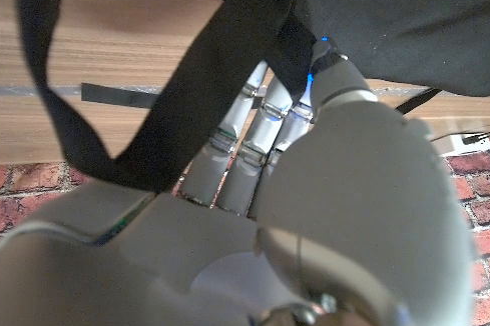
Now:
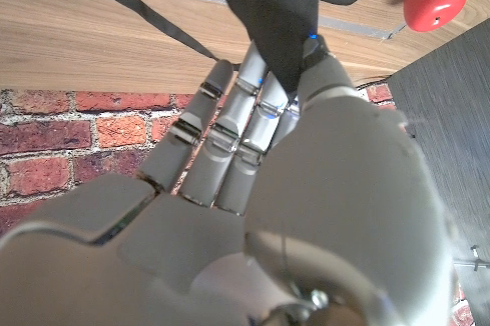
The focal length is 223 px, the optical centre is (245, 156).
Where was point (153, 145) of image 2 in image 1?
hidden
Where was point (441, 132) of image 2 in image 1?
out of view
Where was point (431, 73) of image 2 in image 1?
out of view
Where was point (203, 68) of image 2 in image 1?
hidden
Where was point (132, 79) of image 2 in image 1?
hidden
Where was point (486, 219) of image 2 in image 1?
out of view
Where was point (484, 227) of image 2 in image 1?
out of view
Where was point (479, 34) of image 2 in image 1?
out of view
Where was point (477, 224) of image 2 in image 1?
out of view
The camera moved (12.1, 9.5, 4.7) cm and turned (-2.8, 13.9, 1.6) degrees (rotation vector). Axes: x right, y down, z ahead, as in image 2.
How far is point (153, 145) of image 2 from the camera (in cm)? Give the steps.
In image 1: hidden, so can't triangulate
Depth by eye: about 48.6 cm
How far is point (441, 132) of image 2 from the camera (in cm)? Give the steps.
In image 1: out of view, so can't triangulate
Depth by eye: about 154.7 cm
